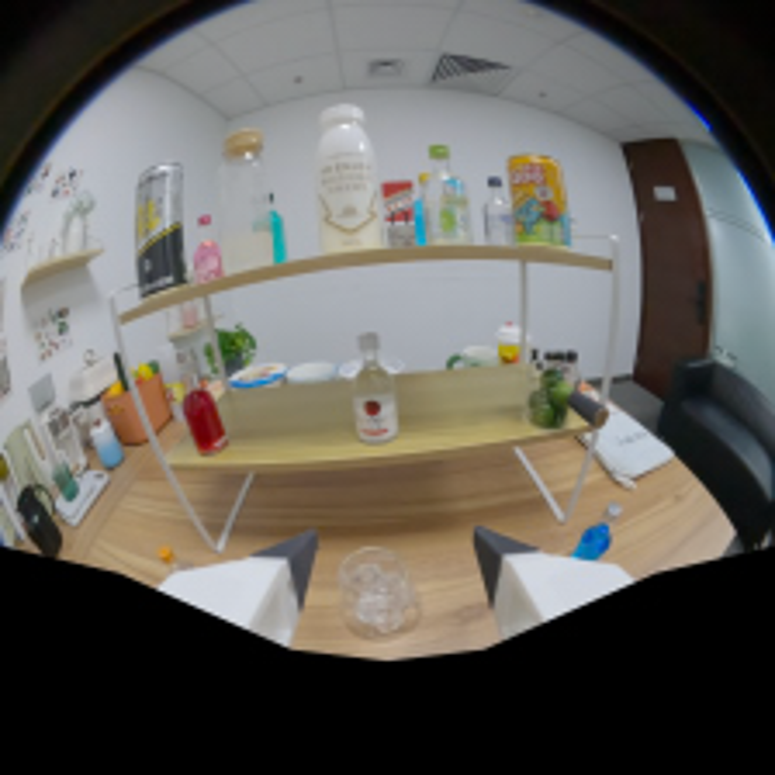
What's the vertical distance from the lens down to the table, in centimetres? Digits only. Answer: 31.9
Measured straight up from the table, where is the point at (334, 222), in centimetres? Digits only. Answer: 35.8
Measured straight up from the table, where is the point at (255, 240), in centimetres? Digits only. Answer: 35.6
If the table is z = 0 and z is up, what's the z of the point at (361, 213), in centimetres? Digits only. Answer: 36.2
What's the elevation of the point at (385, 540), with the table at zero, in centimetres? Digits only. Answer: 0.0
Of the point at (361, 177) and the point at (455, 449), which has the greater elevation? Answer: point at (361, 177)
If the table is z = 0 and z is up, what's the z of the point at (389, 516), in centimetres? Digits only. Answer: 0.0
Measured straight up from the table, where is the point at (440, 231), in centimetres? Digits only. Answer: 34.4
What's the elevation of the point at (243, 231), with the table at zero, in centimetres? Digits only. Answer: 36.6
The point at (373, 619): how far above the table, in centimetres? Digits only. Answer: 4.2
